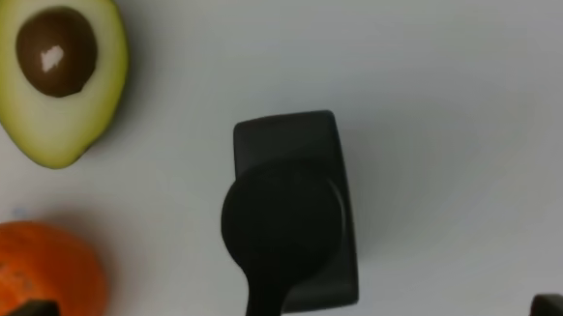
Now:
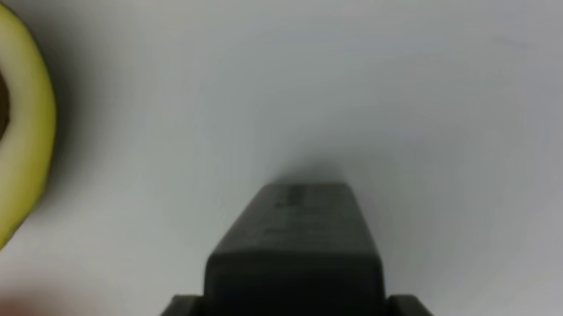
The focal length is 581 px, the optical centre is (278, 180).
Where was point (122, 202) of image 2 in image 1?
[161, 145]
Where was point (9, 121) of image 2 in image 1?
[94, 69]
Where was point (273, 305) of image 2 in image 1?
[278, 137]
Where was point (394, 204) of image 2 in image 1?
[362, 160]
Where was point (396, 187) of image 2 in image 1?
[364, 148]
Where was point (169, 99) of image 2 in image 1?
[204, 72]
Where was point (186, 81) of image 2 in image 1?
[218, 61]
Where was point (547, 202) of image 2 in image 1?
[471, 165]
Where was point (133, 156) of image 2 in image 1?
[173, 112]
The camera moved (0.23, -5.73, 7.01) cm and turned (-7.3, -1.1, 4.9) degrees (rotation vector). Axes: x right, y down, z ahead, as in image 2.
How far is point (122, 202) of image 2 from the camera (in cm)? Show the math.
In image 1: (161, 145)
Lens distortion: small
Corrected for the turn = (161, 145) rotated by (7.3, 1.1, -4.9) degrees = (165, 80)
Parallax in y = 80 - 202 = -122 px
Pixels from centre = 80 - 180 = -100 px
Depth = (focal length * move down - pixels from centre * move ahead) / parallax = (581 * (-5.73) - (-100) * 7.01) / (-122) = (-3329.13 - (-701)) / (-122) = -2628.13 / (-122) = 21.5 cm
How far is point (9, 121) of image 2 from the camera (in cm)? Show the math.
In image 1: (94, 69)
Lens distortion: small
Corrected for the turn = (94, 69) rotated by (7.3, 1.1, -4.9) degrees = (88, 7)
Parallax in y = 7 - 121 = -114 px
Pixels from centre = 7 - 180 = -173 px
Depth = (focal length * move down - pixels from centre * move ahead) / parallax = (581 * (-5.73) - (-173) * 7.01) / (-114) = (-3329.13 - (-1212.73)) / (-114) = -2116.4 / (-114) = 18.6 cm
